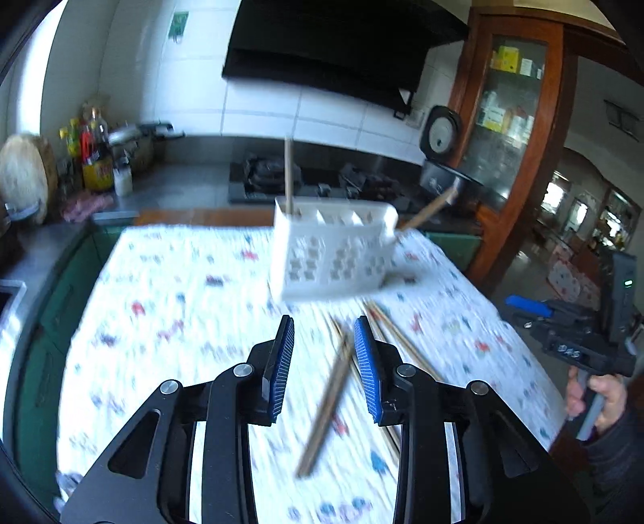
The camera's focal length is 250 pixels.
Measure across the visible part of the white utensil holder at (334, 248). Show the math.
Physical size ≈ 15.5 cm
Edge pixels: (331, 298), (336, 199)
Size in pixels = √((336 − 331)² + (298 − 199)²) = 99 px
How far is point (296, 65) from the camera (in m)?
0.797
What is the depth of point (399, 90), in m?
0.995
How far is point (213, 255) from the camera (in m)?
0.433
